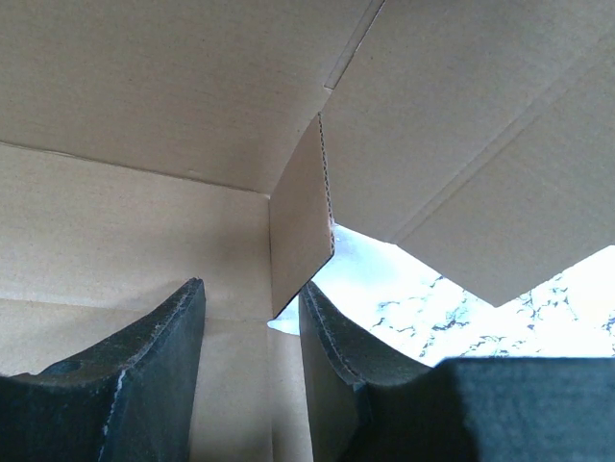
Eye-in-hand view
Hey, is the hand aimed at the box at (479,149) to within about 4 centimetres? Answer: Nope
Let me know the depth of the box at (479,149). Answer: Roughly 14.5 centimetres
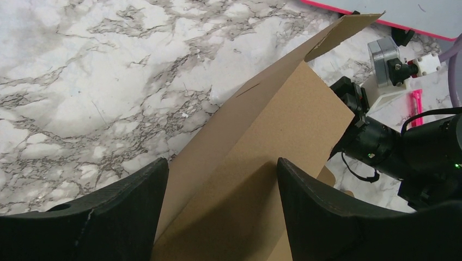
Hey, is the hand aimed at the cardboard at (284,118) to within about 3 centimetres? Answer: Nope
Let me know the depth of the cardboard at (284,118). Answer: Roughly 15.7 centimetres
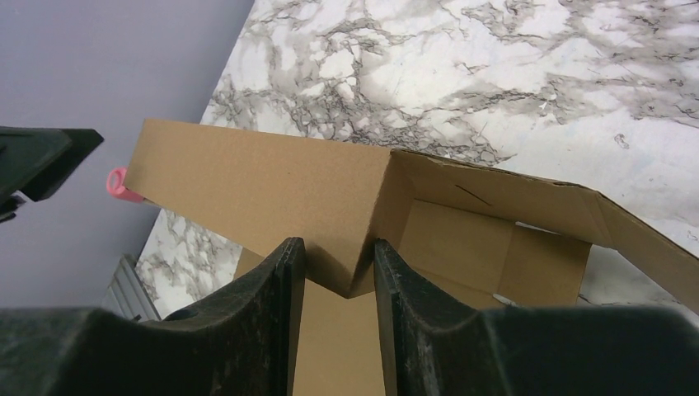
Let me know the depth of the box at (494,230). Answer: Roughly 27.9 centimetres
